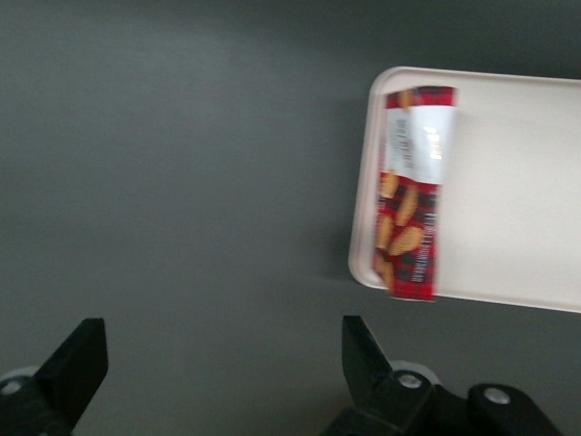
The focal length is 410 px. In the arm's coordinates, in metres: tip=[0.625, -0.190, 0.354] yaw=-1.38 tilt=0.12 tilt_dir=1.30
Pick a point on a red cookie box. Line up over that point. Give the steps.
Red cookie box: pixel (410, 191)
Where the gripper would land: (269, 203)
Offset right in the picture ≈ 0.143 m
Offset up in the picture ≈ 0.024 m
Picture right, in the arm's axes = (cos(yaw), sin(yaw)) = (cos(-1.38), sin(-1.38)) = (0.190, -0.982)
Picture up, in the arm's axes = (-sin(yaw), cos(yaw)) = (0.982, 0.190)
Move = offset right × picture right + offset up × picture up = 0.143 × (0.190, -0.982) + 0.024 × (0.982, 0.190) = (0.051, -0.136) m
New position = tip + move = (0.625, -0.190) + (0.051, -0.136) = (0.676, -0.326) m
Length of the move = √(0.051² + (-0.136)²) = 0.145 m
Lined up before the move (within 0.02 m)? 0.145 ≥ 0.02, so no
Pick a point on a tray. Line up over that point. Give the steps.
Tray: pixel (519, 187)
Where the gripper would land: (269, 203)
Offset right in the picture ≈ 0.288 m
Offset up in the picture ≈ 0.019 m
Picture right, in the arm's axes = (cos(yaw), sin(yaw)) = (cos(-1.38), sin(-1.38)) = (0.190, -0.982)
Picture up, in the arm's axes = (-sin(yaw), cos(yaw)) = (0.982, 0.190)
Move = offset right × picture right + offset up × picture up = 0.288 × (0.190, -0.982) + 0.019 × (0.982, 0.190) = (0.073, -0.279) m
New position = tip + move = (0.625, -0.190) + (0.073, -0.279) = (0.698, -0.469) m
Length of the move = √(0.073² + (-0.279)²) = 0.288 m
Lined up before the move (within 0.02 m)? 0.288 ≥ 0.02, so no
